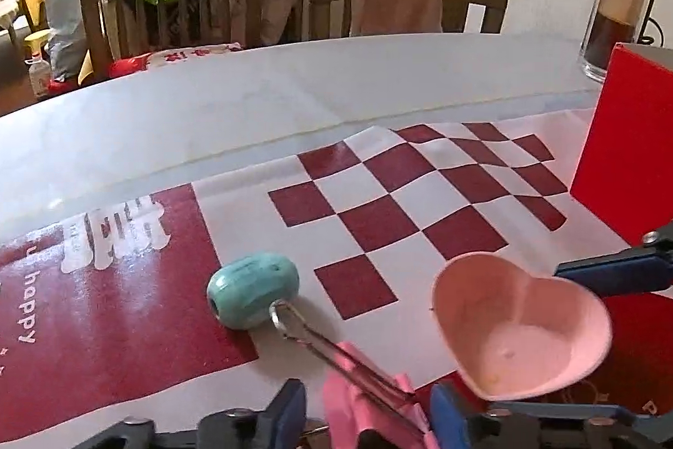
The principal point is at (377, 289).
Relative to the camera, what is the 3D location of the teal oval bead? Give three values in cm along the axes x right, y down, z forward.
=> -4.9, 0.4, 17.9
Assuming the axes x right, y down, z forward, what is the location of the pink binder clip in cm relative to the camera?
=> 0.4, 4.3, 12.2
